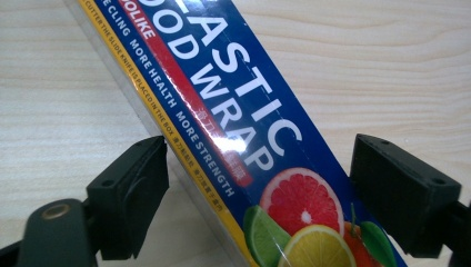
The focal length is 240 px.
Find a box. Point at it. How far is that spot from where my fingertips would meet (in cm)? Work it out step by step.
Where the fingertips would meet: pixel (256, 149), depth ≈ 11.4 cm
Box: pixel (208, 86), depth ≈ 8.8 cm
Ahead = object depth - fingertip depth = 8.8 - 11.4 = -2.6 cm
Right of the fingertips ≈ -2.0 cm
Down from the fingertips ≈ -2.5 cm
Distance = sqrt(ahead^2 + right^2 + down^2) = sqrt((-2.6)^2 + (-2.0)^2 + (-2.5)^2) = 4.1 cm
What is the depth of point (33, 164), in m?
0.113
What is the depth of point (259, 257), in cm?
7.9
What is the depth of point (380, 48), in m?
0.185
